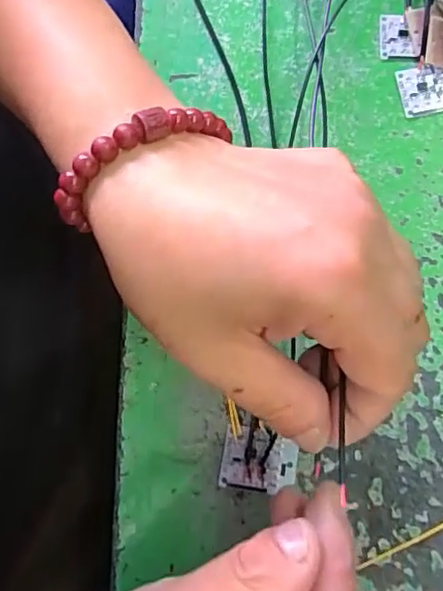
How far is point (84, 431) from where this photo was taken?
1.188 ft

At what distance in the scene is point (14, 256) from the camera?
0.345 metres

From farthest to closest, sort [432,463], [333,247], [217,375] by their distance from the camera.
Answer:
[432,463] → [217,375] → [333,247]

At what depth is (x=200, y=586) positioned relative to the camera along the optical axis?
0.606 feet

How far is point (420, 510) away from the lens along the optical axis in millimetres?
258

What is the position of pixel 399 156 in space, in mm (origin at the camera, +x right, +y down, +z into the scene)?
(87, -68, 260)

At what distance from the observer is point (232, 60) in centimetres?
27.2

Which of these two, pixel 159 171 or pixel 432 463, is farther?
pixel 432 463

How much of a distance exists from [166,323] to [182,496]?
0.404ft

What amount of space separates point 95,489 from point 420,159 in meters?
0.252

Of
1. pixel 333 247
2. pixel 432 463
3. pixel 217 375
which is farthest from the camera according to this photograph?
pixel 432 463

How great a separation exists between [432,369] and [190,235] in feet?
0.492

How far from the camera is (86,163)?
0.560 feet

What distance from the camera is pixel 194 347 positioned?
0.175m

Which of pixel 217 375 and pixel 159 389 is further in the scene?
pixel 159 389

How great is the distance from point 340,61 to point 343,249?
0.155 m

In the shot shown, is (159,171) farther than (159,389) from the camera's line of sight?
No

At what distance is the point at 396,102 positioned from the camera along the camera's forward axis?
0.260 meters

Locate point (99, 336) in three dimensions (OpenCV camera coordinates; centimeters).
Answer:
(-7.3, 2.2, 37.0)

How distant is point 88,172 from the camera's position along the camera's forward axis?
0.172 metres

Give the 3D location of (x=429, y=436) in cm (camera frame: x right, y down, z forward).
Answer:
(9.2, 6.0, 25.8)

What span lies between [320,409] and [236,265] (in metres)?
0.058

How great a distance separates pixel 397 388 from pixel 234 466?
11.5 cm
